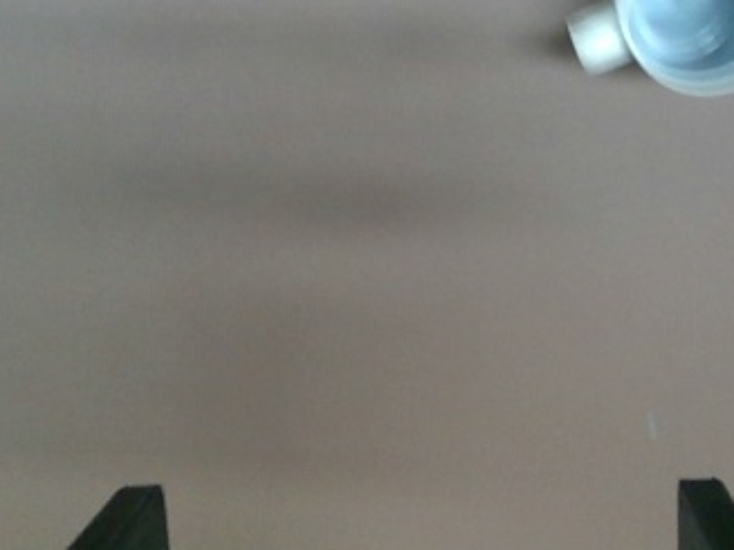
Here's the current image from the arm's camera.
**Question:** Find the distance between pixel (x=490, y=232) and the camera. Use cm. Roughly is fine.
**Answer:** 56 cm

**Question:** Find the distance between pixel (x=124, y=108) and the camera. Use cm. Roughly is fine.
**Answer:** 58 cm

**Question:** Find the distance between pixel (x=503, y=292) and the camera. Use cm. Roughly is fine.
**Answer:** 58 cm

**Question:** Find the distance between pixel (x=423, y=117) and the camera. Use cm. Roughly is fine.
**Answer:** 54 cm

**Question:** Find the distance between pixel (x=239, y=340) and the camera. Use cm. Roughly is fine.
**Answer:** 63 cm

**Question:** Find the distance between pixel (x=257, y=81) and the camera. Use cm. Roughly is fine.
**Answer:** 56 cm

